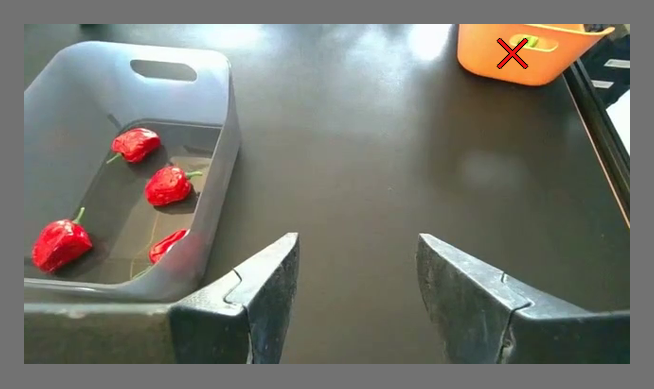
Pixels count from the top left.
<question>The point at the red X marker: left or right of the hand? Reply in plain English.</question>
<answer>For alignment with the point at the red X marker, the direction of travel is right.</answer>
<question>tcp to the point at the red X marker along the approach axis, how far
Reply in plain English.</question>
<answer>Depth-wise, along the approach, the point at the red X marker lies in front of the fingers by 27.9 cm.</answer>
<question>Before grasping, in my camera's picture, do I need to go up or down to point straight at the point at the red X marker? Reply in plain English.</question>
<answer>Going by the hand-eye camera, the hand must shift toward the point at the red X marker up.</answer>
